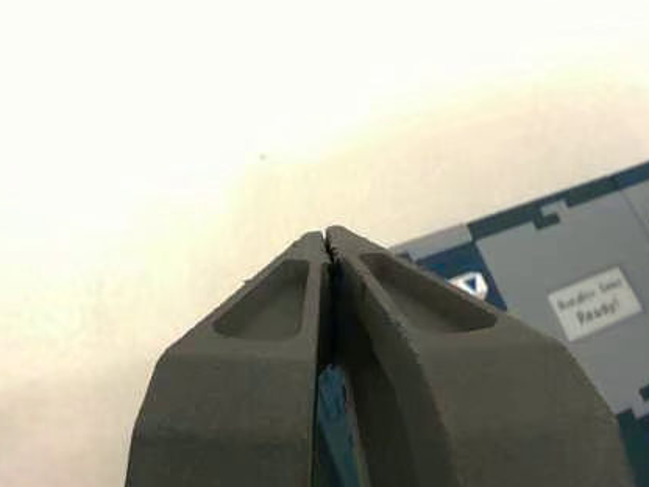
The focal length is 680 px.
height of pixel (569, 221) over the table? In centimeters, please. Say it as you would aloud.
Eight centimetres.

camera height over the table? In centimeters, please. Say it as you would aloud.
Thirty-nine centimetres.

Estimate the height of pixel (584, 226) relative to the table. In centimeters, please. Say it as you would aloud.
Eight centimetres.

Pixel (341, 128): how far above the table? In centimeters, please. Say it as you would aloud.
Zero centimetres.

